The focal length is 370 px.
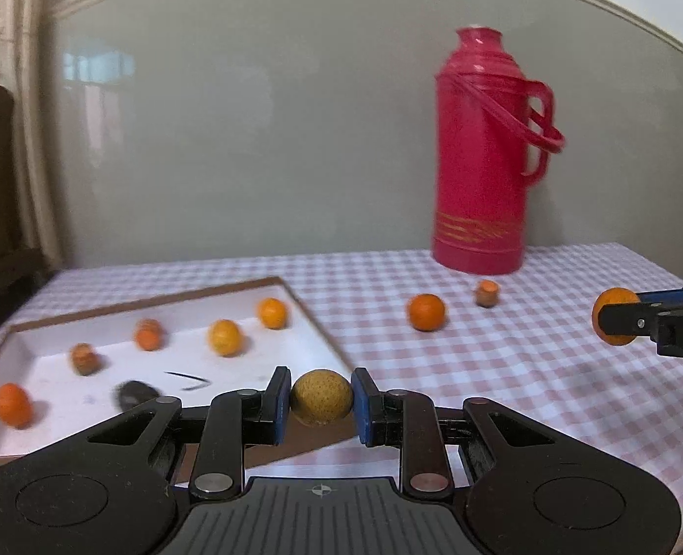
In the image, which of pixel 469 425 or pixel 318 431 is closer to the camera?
pixel 469 425

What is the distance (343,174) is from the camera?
0.596 metres

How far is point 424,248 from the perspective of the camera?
2.136 ft

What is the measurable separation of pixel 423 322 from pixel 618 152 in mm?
648

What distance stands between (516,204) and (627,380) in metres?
0.297

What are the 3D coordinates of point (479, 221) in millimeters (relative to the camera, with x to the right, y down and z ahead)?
(195, -79, 492)

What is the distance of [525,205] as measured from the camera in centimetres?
49.8

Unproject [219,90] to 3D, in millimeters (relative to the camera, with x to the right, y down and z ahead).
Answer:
(-197, -312, 529)

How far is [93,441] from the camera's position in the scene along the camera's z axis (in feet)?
0.215

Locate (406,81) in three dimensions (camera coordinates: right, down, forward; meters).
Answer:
(0.110, -0.324, 0.542)

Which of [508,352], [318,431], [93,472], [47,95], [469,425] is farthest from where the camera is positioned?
[47,95]

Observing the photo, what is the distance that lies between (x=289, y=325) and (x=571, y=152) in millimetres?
627

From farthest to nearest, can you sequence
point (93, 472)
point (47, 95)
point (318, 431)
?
point (47, 95) → point (318, 431) → point (93, 472)

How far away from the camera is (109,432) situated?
0.233ft

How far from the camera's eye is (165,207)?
0.595 metres

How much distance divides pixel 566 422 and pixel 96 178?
2.550 ft

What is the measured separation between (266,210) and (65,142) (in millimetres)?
435

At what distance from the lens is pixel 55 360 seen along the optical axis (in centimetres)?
30.3

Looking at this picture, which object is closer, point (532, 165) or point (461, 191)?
point (461, 191)

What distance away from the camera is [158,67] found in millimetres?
500

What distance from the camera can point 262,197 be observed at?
1.975 feet

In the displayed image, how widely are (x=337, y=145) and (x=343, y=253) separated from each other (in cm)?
17.9

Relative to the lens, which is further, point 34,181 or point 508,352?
point 34,181
